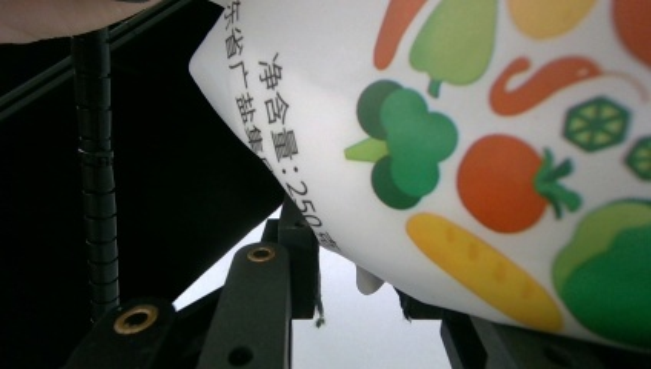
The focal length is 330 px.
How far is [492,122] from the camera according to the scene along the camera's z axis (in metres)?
0.046

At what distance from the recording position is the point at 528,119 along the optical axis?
44mm

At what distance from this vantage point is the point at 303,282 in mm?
86

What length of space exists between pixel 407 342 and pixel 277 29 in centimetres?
18.3

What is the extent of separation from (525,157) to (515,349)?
32 mm

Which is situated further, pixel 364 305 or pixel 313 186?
pixel 364 305

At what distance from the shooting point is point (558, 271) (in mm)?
47

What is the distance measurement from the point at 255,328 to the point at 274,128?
0.037m

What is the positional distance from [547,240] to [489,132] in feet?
0.056

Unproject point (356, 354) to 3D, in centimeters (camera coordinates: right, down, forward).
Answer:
(1.9, 10.3, 20.2)

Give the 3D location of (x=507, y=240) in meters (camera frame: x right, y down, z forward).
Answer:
(0.027, 0.008, 0.049)

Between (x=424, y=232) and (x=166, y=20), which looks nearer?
(x=424, y=232)

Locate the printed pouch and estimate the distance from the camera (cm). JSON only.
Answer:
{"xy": [476, 154], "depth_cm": 4.8}

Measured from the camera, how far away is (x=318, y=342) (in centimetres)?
22.5

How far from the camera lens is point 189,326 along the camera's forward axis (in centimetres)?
6.5

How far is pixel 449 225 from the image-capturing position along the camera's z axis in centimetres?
5.3

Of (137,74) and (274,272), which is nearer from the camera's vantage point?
(274,272)

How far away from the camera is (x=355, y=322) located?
22.1 centimetres
